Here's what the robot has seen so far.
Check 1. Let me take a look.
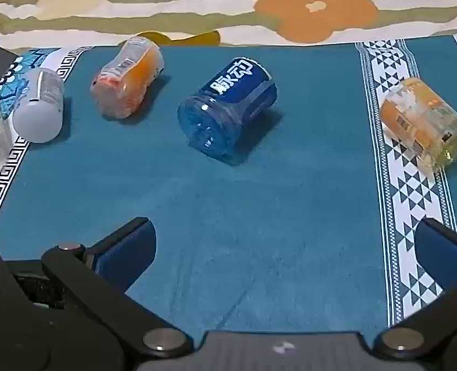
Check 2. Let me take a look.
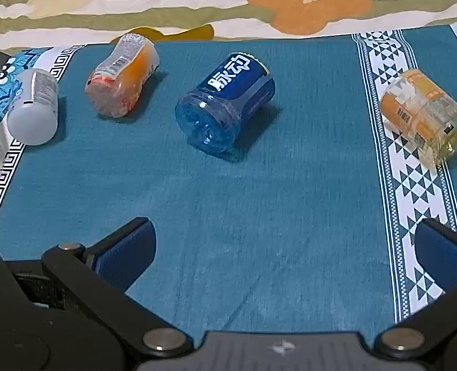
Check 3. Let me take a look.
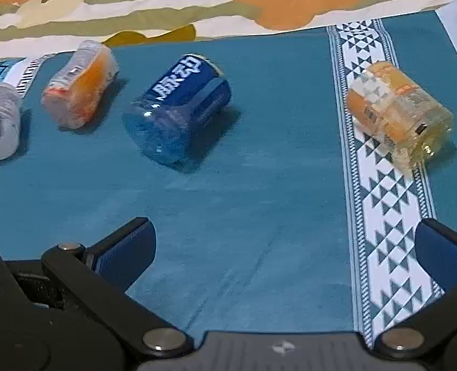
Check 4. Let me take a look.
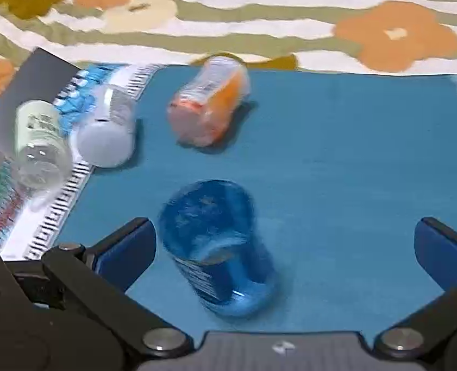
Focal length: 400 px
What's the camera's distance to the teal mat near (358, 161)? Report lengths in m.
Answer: Approx. 0.372 m.
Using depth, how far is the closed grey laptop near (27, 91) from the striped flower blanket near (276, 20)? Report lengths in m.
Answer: Approx. 0.597 m.
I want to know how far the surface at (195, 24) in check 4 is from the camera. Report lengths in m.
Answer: Approx. 0.966 m.
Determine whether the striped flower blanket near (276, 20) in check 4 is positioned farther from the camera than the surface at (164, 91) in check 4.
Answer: Yep.
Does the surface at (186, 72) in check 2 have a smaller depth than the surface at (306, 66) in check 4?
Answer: Yep.
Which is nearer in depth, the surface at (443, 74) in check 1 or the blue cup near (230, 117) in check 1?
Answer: The blue cup near (230, 117) in check 1.
